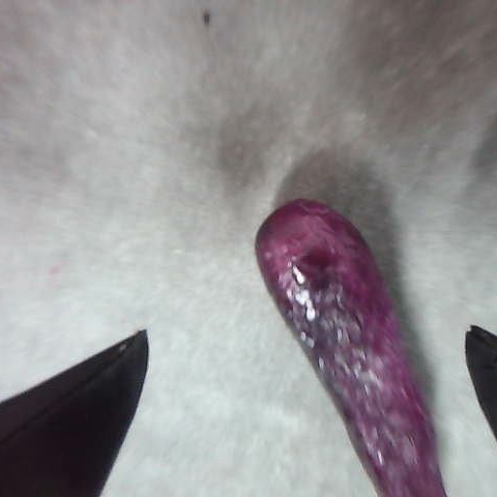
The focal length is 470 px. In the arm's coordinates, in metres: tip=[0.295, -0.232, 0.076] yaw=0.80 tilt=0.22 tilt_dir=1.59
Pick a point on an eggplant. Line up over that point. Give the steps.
Eggplant: pixel (338, 331)
Going straight down, the gripper lands at: (296, 312)
Error right in the image: about 0.014 m
Error up in the image: about -0.007 m
Image right, in the arm's axes = (cos(yaw), sin(yaw)) = (cos(0.80), sin(0.80)) = (0.697, 0.717)
Image up, in the arm's axes = (-sin(yaw), cos(yaw)) = (-0.717, 0.697)
Move = error right * image right + error up * image up = 0.014 * (0.697, 0.717) + (-0.007) * (-0.717, 0.697) = (0.015, 0.005) m
Target = tip + move = (0.295, -0.232) + (0.015, 0.005) = (0.310, -0.227) m
Distance to move = sqrt(0.015^2 + 0.005^2) = 0.016 m
Lined up already (within 0.02 m)? 0.016 < 0.02, so yes
